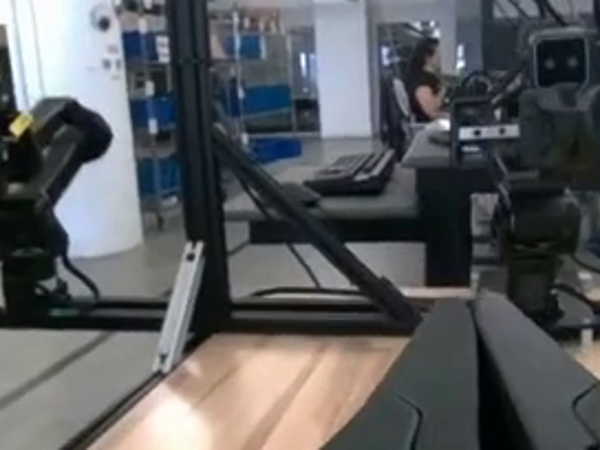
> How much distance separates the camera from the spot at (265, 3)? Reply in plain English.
Around 514.2 centimetres.
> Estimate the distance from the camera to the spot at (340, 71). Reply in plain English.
The spot at (340, 71) sits about 504.2 centimetres away.
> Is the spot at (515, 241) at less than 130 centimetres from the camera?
yes
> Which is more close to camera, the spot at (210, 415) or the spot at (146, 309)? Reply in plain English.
The spot at (210, 415), it seems.
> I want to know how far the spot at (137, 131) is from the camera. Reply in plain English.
Estimated at 490.6 centimetres.
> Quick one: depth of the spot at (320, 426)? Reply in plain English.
Maybe 59.8 centimetres.
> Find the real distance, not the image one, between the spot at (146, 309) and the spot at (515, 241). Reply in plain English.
That's roughly 44.0 centimetres.
